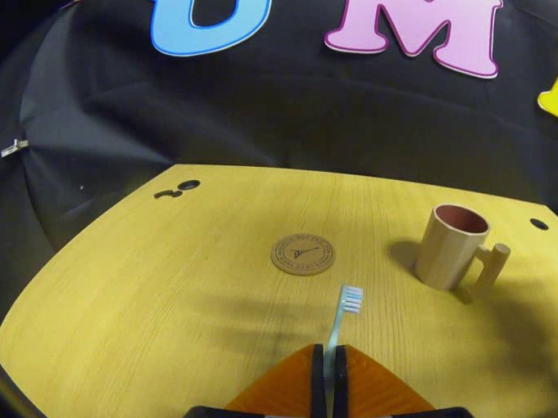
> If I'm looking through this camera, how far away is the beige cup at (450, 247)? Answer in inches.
10.1 in
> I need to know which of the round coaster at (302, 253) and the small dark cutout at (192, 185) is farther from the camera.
the small dark cutout
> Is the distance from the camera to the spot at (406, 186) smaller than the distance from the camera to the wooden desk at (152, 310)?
no
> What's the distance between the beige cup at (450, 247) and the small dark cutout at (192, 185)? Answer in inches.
21.4 in
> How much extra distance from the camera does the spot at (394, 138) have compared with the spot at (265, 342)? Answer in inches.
11.0 in
